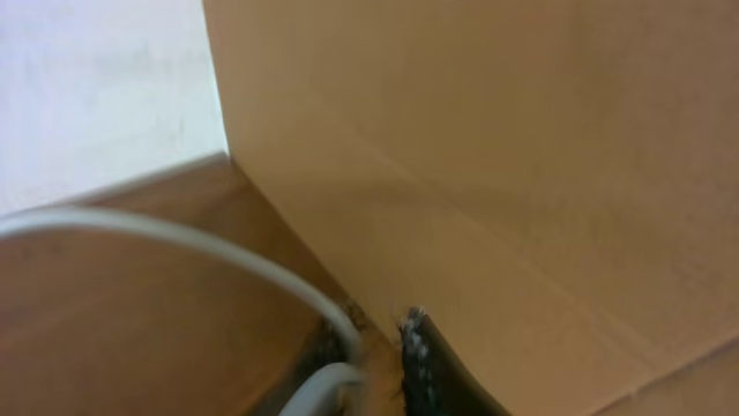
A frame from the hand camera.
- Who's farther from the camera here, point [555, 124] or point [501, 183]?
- Point [501, 183]
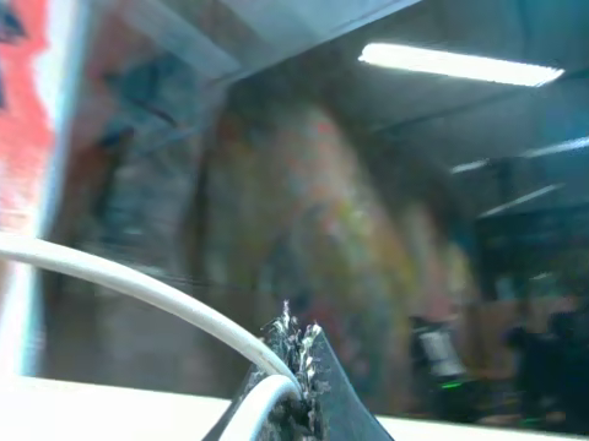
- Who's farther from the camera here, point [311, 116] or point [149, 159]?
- Point [311, 116]
